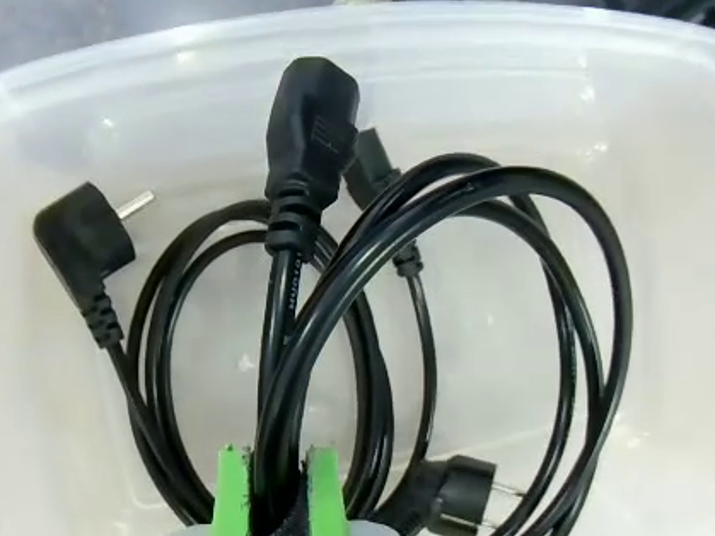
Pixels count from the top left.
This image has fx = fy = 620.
1. I want to know how far pixel (664, 345) is from the camera. Use centimetres.
It's 28 centimetres away.
2. What is the distance between the camera and pixel (84, 374), in centimetres?
Depth: 24 centimetres.
3. dist pixel (664, 345) to pixel (26, 43), in centimetres?
Close to 122 centimetres.
4. Checking: how far is pixel (26, 43) from my camera right now, in centimetres?
I'd estimate 105 centimetres.
5. I'd like the distance from the camera to pixel (313, 120). Use centimetres.
15 centimetres.
6. Of pixel (709, 367) and pixel (14, 314), which is a longer way from the camera?
I'd go with pixel (709, 367).
